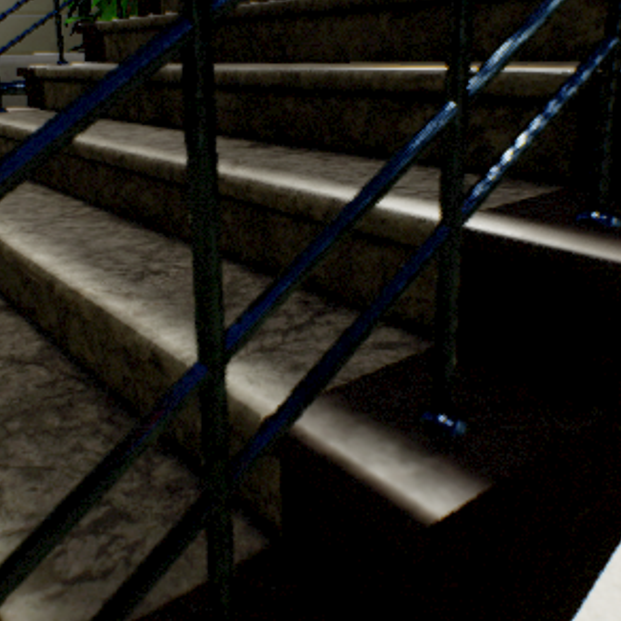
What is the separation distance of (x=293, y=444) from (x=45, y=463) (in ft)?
1.47

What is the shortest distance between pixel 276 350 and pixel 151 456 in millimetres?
256

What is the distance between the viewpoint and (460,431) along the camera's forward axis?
0.76 metres

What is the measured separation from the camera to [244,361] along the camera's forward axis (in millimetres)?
910

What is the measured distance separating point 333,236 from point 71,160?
57.9 inches

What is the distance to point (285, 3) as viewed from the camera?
5.92 feet

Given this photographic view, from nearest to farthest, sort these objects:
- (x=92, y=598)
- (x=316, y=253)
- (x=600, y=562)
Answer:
(x=316, y=253) → (x=92, y=598) → (x=600, y=562)

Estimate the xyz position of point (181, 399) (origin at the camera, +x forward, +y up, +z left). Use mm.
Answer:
(523, -66, 102)

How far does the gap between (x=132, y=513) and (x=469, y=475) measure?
1.45 feet

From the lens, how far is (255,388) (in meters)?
0.84

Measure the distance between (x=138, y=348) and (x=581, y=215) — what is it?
24.4 inches

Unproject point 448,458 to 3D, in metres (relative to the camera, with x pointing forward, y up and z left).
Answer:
(0.72, -0.14, -0.13)

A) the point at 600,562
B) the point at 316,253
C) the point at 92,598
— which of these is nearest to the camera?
the point at 316,253

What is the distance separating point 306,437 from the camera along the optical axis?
746mm

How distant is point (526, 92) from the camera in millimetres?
1063

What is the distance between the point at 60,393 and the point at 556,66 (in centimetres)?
100

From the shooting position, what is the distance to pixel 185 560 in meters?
0.82

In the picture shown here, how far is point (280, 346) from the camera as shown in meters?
0.95

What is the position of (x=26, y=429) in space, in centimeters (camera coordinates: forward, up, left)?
(107, -19, 46)

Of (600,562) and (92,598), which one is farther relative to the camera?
(600,562)

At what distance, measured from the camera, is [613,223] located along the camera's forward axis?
0.87m
